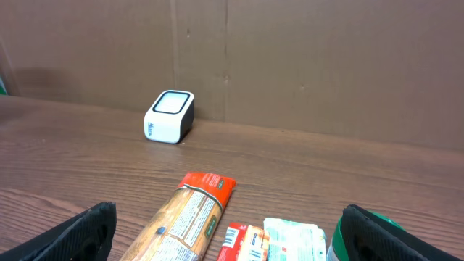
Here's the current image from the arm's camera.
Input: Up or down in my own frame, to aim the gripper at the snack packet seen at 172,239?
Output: down
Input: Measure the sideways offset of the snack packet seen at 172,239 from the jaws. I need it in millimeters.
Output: left 63 mm
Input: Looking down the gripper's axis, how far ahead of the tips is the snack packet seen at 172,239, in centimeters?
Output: 11.2 cm
